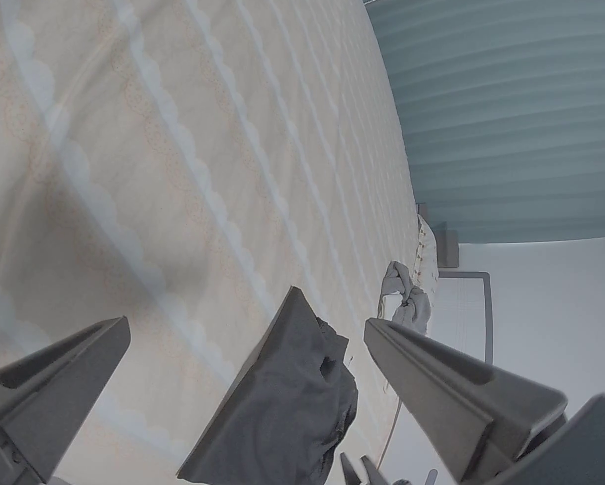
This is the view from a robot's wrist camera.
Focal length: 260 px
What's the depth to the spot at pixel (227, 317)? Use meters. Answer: Close to 0.21m.
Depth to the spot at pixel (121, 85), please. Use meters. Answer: Depth: 0.11m.
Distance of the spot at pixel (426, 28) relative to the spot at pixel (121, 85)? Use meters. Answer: 1.53m or so.
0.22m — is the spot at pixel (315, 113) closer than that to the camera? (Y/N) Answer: N
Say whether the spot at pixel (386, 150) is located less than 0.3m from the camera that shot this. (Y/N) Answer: N
